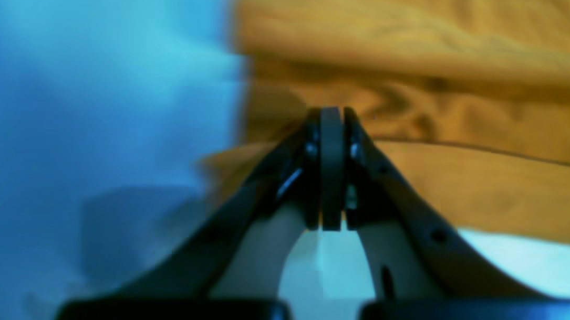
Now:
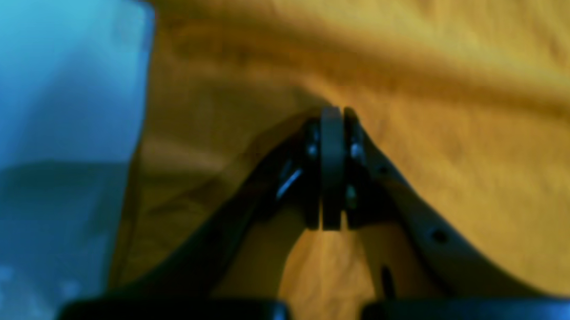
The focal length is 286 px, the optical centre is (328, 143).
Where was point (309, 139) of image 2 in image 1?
on the gripper
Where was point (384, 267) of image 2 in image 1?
on the gripper
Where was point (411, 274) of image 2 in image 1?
on the gripper
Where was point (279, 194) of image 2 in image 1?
on the gripper
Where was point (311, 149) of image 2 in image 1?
on the gripper
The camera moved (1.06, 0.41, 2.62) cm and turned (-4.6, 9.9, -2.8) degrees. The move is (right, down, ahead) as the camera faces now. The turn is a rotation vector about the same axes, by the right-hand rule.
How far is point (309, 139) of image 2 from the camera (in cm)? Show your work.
In image 1: it moves with the camera, so can't triangulate
Depth ≈ 9.5 cm
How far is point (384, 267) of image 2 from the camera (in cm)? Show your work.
In image 1: it moves with the camera, so can't triangulate
Depth ≈ 8.1 cm
